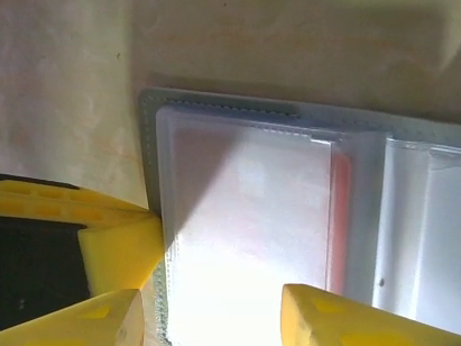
would sliding the gripper to the right take it further from the red credit card near (x=340, y=215)? (yes/no)

No.

quick one: does the frosted sleeve near (x=246, y=215) move right or left to get to the red credit card near (x=340, y=215)?

Right.

